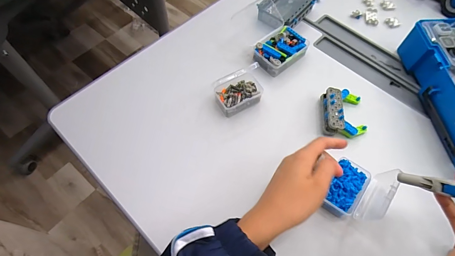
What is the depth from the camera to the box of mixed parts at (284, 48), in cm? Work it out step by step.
Opposite edges: (259, 66), (301, 35)
Real size across the line of sight ≈ 9.6 cm
Size in the image = sqrt((301 - 259)^2 + (66 - 35)^2) = 52 px
Focal length ≈ 280 px
Distance from the camera = focal length * real size / size in the image = 280 * 9.6 / 52 = 51.7 cm
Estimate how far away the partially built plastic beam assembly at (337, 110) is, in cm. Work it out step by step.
Opposite edges: (345, 88), (345, 136)
Real size across the line of sight ≈ 7.9 cm
Size in the image = 136 - 88 = 48 px
Distance from the camera = focal length * real size / size in the image = 280 * 7.9 / 48 = 46.1 cm
